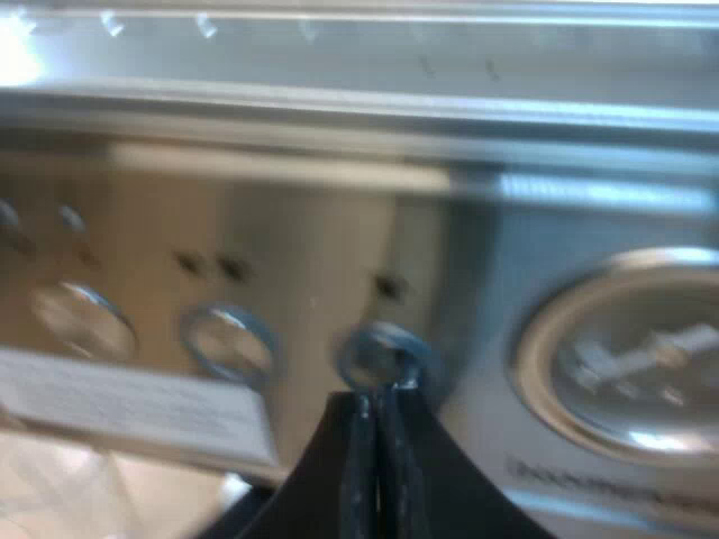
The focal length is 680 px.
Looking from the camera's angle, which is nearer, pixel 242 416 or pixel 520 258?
pixel 520 258

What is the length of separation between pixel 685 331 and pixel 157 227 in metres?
0.09

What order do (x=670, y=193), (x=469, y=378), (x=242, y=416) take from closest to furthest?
(x=670, y=193) < (x=469, y=378) < (x=242, y=416)

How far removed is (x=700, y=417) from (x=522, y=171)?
0.173ft

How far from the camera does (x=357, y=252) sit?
0.356 feet

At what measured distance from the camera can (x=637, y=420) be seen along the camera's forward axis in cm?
11.5

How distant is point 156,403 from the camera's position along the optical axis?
0.15 metres

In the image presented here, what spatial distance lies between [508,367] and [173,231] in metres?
0.06

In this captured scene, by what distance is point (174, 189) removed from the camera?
0.358 feet

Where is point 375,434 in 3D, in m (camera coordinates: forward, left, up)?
(0.100, -0.001, -0.022)

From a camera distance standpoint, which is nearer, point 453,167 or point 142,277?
point 453,167

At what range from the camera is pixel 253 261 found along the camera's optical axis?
0.11 m

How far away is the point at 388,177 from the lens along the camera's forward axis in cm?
9.9

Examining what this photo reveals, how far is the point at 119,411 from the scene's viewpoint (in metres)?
0.15

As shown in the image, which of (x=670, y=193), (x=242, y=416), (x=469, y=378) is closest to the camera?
(x=670, y=193)

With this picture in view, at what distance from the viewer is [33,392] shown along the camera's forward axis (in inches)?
6.18

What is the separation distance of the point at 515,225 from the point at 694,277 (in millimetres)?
26

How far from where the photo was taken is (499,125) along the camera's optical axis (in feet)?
0.30

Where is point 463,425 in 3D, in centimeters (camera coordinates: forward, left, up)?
(12.7, -1.7, -2.7)

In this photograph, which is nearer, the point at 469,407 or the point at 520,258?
the point at 520,258

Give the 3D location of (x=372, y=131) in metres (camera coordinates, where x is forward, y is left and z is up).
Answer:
(0.096, 0.000, 0.021)

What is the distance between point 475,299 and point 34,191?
76 millimetres

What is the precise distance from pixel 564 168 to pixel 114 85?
0.220ft
